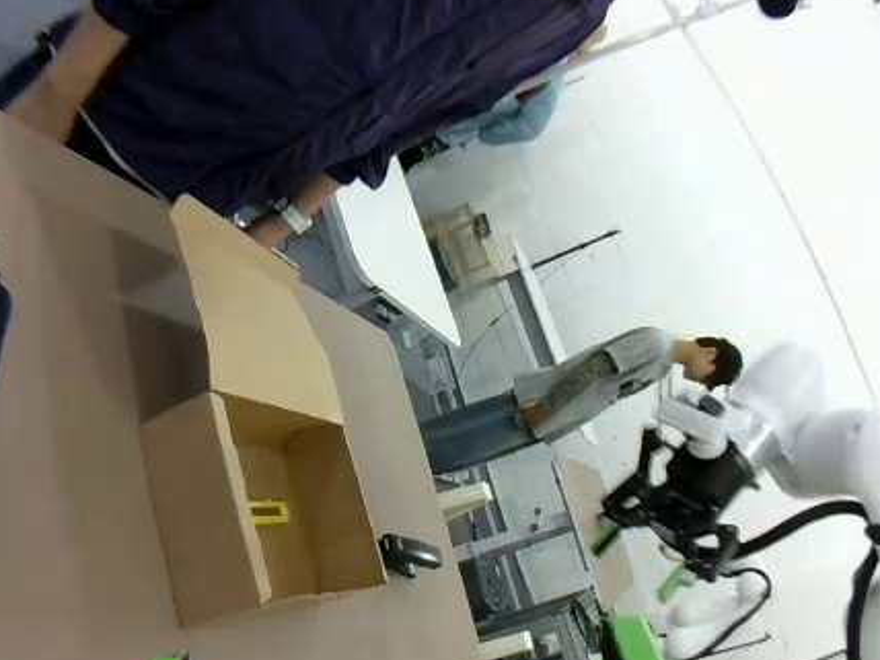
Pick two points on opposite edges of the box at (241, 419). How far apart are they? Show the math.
Real size: about 40.9 cm
Edge pixels: (192, 202), (283, 603)
Apparent size = sqrt((283 - 192)^2 + (603 - 202)^2) = 411 px
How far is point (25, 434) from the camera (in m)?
0.507
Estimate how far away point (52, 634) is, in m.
0.468
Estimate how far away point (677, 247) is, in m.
3.917
